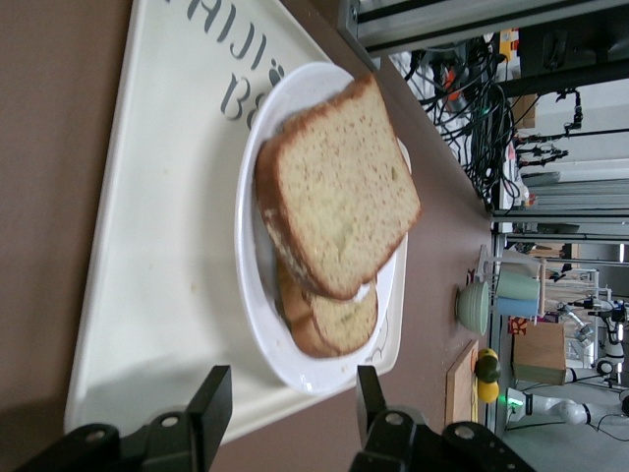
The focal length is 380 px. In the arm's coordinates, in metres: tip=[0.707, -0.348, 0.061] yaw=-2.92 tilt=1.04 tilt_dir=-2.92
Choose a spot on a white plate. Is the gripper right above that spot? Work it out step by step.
White plate: pixel (315, 81)
Where the gripper would land: (185, 355)
Offset right in the picture ≈ 0.087 m
Offset up in the picture ≈ 0.156 m
Picture right, in the arm's axes = (cos(yaw), sin(yaw)) = (cos(-2.92), sin(-2.92)) = (-0.976, -0.220)
Picture up, in the arm's axes = (-sin(yaw), cos(yaw)) = (0.220, -0.976)
Move = offset right × picture right + offset up × picture up = 0.087 × (-0.976, -0.220) + 0.156 × (0.220, -0.976) = (-0.051, -0.171) m
Goal = tip + move = (0.707, -0.348) + (-0.051, -0.171) = (0.656, -0.519) m
Length of the move = √((-0.051)² + (-0.171)²) = 0.178 m
Lined up (within 0.02 m)? 0.178 ≥ 0.02, so no
